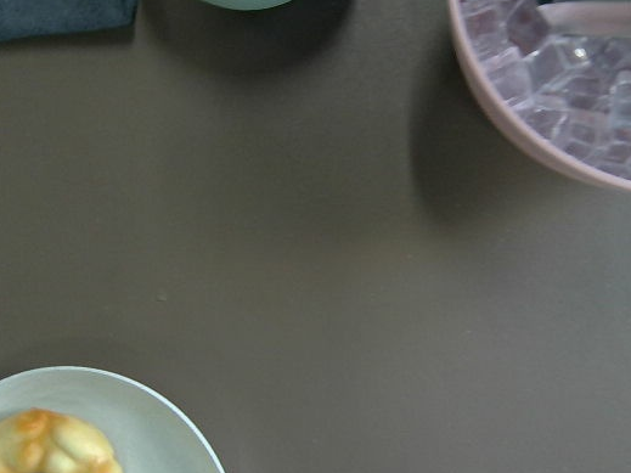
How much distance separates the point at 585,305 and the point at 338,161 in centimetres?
16.6

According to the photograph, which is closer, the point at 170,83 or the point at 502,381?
the point at 502,381

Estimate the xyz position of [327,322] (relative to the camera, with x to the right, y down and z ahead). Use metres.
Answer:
(0.007, 0.052, 0.336)

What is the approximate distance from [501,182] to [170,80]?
0.693ft

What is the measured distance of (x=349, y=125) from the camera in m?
0.342

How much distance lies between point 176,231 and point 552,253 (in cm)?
22.4

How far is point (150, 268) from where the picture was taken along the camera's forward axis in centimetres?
34.6

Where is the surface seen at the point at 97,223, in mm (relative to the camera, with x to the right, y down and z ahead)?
(-136, -8, 350)

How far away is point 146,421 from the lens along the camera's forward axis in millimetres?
330

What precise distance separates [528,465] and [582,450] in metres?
0.032

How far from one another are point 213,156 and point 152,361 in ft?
0.433

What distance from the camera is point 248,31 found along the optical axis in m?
0.351

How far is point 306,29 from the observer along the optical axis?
348 millimetres

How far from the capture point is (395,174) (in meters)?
0.338

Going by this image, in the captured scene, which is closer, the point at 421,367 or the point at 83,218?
the point at 421,367

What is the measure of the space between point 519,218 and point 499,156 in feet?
0.126

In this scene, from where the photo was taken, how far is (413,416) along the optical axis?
32.8 cm

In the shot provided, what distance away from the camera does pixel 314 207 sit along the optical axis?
1.117 ft

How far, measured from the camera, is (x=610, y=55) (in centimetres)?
27.7

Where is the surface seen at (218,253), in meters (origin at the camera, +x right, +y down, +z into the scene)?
(-0.060, 0.010, 0.343)
